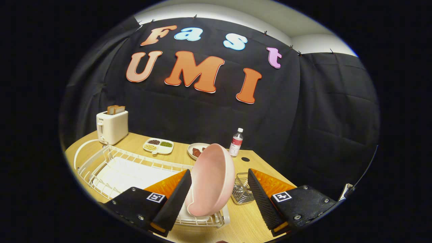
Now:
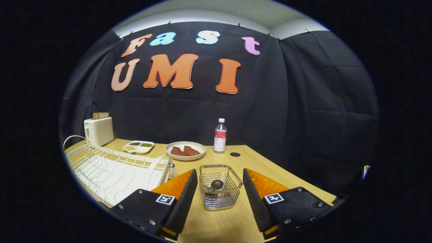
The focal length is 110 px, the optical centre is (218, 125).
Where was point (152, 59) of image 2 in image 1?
[177, 55]
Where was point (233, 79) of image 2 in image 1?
[253, 89]
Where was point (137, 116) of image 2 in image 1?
[155, 112]
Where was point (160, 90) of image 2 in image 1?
[182, 90]
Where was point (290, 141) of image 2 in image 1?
[289, 151]
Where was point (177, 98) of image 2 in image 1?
[198, 100]
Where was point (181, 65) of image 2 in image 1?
[207, 67]
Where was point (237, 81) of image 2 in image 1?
[255, 92]
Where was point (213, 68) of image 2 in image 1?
[236, 75]
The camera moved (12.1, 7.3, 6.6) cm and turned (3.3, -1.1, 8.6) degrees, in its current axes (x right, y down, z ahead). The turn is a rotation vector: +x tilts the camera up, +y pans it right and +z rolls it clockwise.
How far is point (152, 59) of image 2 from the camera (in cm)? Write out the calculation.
Same point in image 1: (177, 55)
Lens distortion: too large to triangulate
Depth by eye ≈ 55.9 cm
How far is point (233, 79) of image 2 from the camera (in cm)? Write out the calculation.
Same point in image 1: (253, 89)
Lens distortion: too large to triangulate
Depth by eye ≈ 70.5 cm
